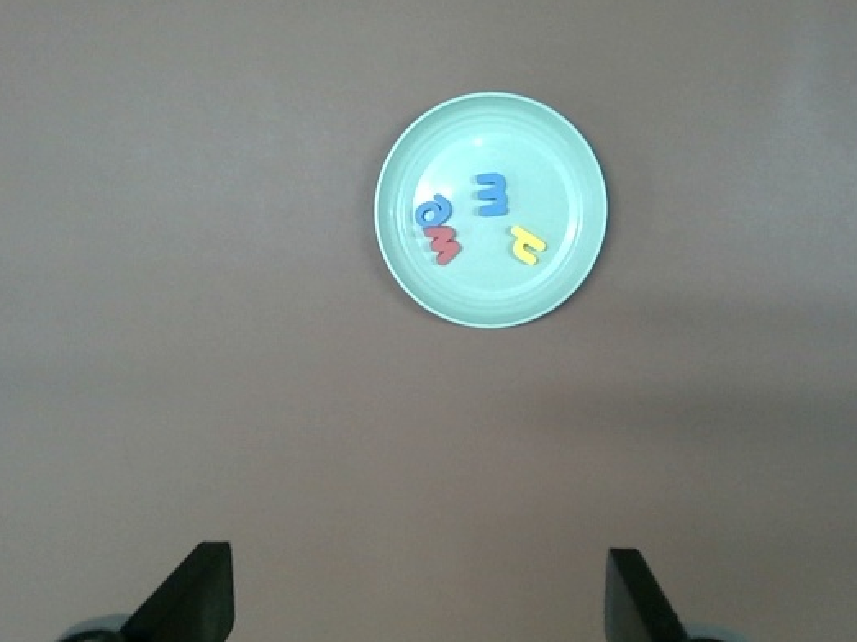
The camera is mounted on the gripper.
**Would a 300 mm slot accommodate the green plate seen at (554, 169) widthwise? Reply YES or NO.**
YES

**What's the distance to the green plate seen at (554, 169) from the camera position? Reply in plain English.**
557 mm, roughly.

